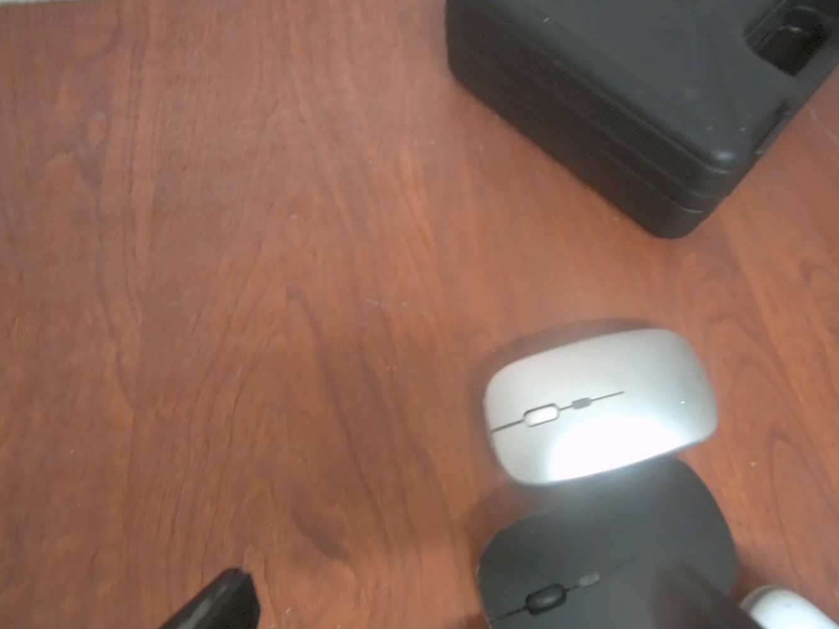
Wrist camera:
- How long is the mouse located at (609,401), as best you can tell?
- around 10.8 centimetres
